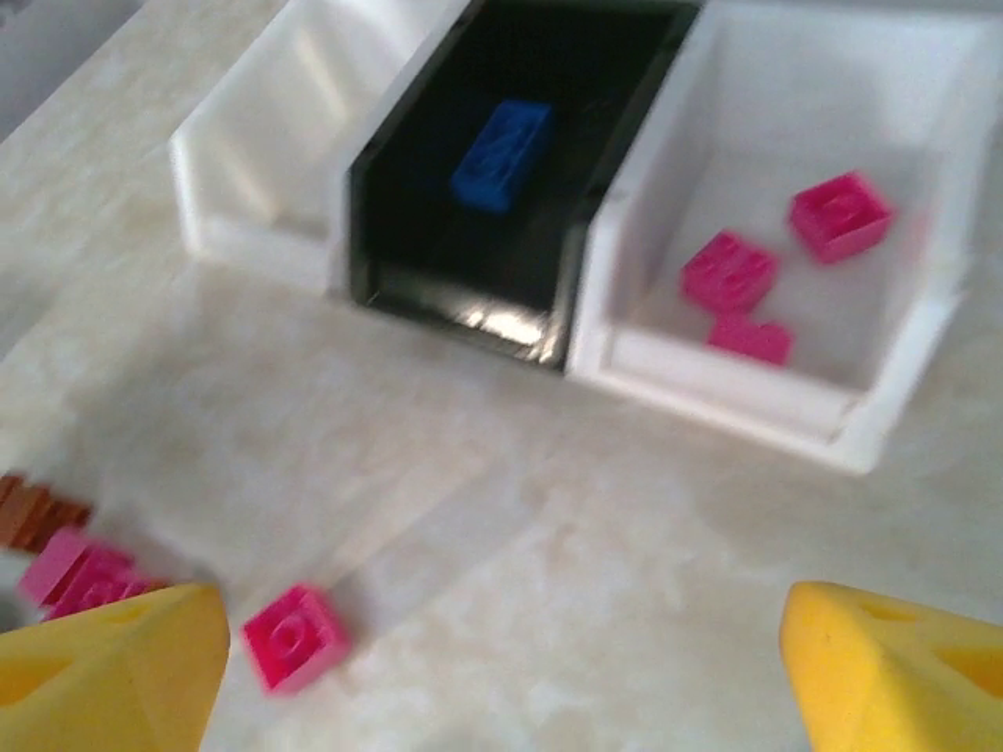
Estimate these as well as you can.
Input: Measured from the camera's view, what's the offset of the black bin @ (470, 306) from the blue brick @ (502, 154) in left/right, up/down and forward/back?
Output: Left: 0.6 inches, down: 3.6 inches, back: 2.4 inches
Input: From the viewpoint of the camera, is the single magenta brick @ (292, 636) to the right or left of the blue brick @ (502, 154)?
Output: Left
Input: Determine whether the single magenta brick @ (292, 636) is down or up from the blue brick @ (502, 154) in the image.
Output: Down
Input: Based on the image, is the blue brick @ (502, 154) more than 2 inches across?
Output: No
